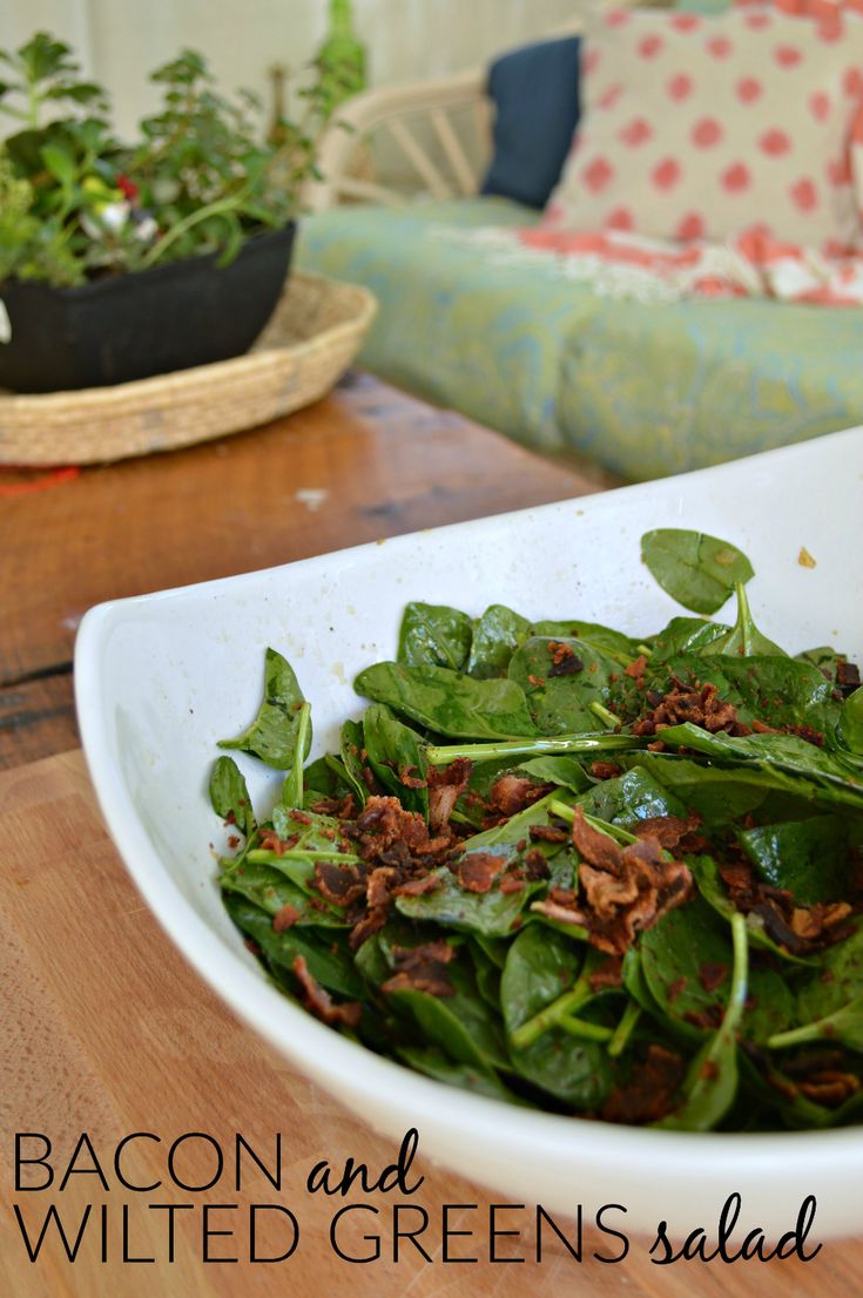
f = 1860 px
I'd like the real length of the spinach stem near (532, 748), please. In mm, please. 68 mm
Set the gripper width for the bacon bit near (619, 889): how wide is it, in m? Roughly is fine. 0.04 m
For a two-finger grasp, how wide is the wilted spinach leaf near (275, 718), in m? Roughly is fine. 0.03 m
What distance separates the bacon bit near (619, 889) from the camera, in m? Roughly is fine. 0.50 m
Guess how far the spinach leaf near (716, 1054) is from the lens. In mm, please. 458 mm
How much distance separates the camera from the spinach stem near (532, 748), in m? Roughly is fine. 0.59 m
